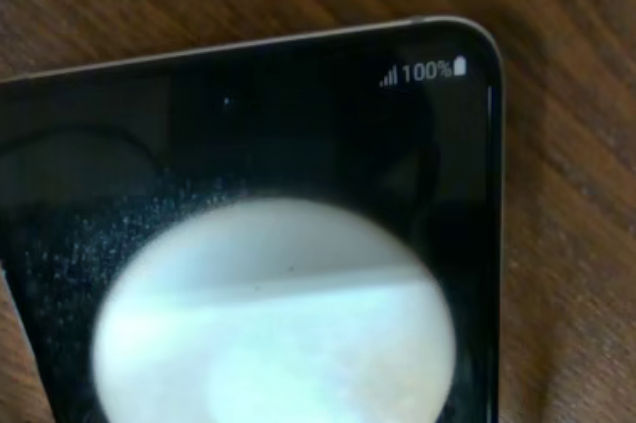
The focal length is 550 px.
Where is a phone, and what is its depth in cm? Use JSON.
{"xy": [297, 150], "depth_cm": 7.7}
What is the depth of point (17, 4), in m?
0.074
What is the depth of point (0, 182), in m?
0.075
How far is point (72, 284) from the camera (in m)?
0.081
